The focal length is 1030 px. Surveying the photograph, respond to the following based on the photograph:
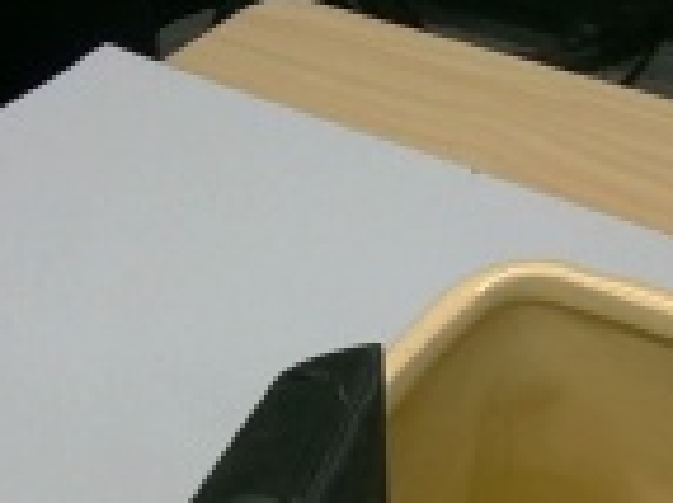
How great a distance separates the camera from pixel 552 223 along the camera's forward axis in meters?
0.355

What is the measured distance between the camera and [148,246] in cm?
38.4

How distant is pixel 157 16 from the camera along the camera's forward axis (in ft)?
5.618

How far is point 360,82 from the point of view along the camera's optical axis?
19.06 inches

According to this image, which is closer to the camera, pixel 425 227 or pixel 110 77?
pixel 425 227

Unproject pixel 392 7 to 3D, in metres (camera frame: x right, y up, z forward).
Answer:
(0.087, 0.342, 1.493)

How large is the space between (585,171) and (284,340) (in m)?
0.148

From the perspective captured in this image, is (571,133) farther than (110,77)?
No

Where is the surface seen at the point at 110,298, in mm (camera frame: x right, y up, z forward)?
(-74, -17, 366)

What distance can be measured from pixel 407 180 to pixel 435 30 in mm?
1440

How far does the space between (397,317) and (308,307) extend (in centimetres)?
3.1

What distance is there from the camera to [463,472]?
0.624ft

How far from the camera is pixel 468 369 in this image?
0.575 feet

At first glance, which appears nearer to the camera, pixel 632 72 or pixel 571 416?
pixel 571 416

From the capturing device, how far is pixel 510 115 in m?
0.445

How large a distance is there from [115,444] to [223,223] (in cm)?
10.3

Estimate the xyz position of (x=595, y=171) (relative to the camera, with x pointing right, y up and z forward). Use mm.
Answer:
(104, 32, 404)

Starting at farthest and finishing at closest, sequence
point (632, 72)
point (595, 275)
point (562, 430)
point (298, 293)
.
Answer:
point (632, 72) > point (298, 293) > point (562, 430) > point (595, 275)

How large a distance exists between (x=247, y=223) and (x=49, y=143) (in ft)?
0.349

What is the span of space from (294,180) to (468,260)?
8.4 cm

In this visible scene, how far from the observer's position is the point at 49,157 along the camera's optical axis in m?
0.438

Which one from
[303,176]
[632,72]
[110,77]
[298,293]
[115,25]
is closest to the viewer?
[298,293]

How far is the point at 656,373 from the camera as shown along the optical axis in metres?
0.168
